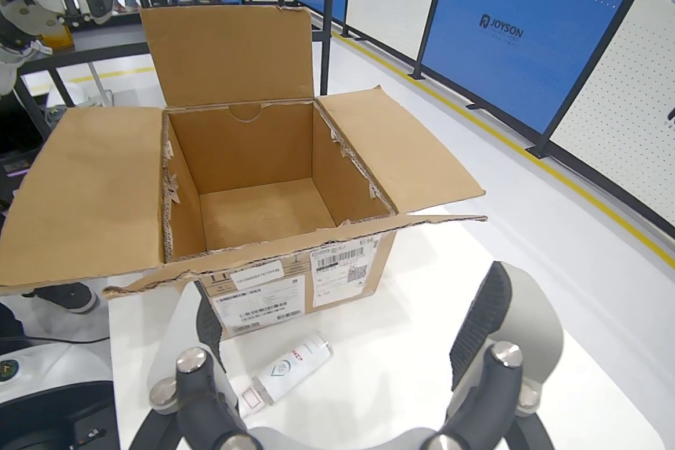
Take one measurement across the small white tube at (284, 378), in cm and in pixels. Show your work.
Actual size ~ 3.9 cm
Edges: (272, 363), (292, 389)
Apparent size = sqrt((292 - 272)**2 + (389 - 363)**2) = 33 px
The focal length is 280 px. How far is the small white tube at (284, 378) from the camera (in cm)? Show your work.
Distance from the camera = focal length * actual size / apparent size = 280 * 3.9 / 33 = 33.1 cm
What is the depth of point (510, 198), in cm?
166.9
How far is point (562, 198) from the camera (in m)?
1.744
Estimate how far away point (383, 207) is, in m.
0.322
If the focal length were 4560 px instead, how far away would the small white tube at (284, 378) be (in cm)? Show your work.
Distance from the camera = focal length * actual size / apparent size = 4560 * 3.9 / 33 = 538.9 cm
